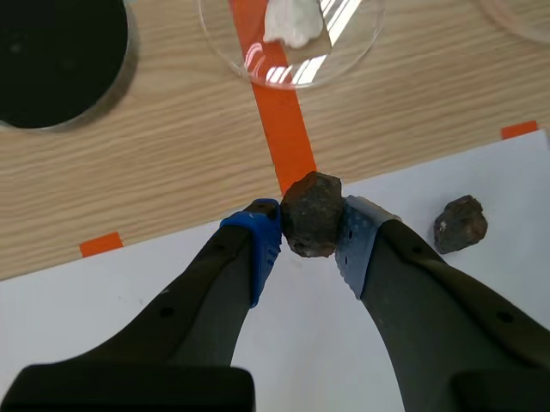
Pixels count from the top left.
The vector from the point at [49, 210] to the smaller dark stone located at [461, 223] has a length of 19cm.
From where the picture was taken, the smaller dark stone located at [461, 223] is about 15cm away.
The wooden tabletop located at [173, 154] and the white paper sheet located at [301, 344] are 11cm apart.
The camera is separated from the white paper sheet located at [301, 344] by 17cm.
